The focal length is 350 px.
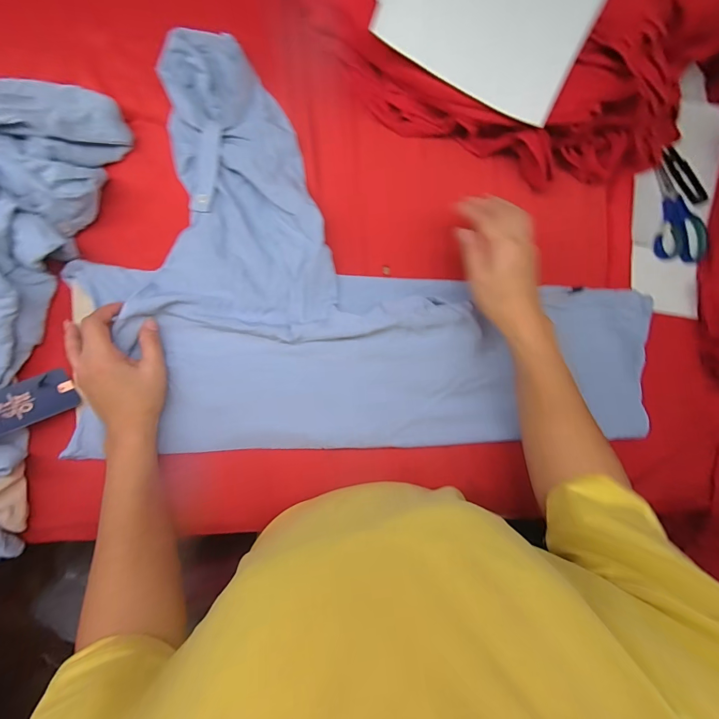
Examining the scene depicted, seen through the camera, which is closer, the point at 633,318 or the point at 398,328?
the point at 398,328

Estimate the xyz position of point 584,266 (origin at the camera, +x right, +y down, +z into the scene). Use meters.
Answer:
(0.307, -0.127, 0.472)

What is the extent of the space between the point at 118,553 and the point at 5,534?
0.419 ft

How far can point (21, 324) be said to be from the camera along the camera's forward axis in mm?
347

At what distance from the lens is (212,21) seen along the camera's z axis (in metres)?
0.401

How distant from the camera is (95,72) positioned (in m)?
0.386

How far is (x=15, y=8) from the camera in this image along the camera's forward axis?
0.381 meters

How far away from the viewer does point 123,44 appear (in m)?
0.396

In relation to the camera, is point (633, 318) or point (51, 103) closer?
point (51, 103)

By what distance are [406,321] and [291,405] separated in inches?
6.27

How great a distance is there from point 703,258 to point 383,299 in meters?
0.463

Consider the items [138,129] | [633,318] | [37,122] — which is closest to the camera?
[37,122]

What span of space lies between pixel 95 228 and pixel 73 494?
310 millimetres

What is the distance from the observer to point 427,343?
15.79 inches

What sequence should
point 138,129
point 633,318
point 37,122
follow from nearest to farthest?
1. point 37,122
2. point 138,129
3. point 633,318

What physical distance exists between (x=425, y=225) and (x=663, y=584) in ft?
1.283

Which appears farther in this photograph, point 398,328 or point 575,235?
point 575,235

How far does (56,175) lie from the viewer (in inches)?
12.96

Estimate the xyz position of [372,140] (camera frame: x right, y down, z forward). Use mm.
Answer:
(15, -266, 421)

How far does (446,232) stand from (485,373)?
182 millimetres

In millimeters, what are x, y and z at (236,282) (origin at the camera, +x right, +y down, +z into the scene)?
(-138, -86, 387)

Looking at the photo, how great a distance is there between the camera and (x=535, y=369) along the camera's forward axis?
34.2cm

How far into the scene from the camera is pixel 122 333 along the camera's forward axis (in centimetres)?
35.2
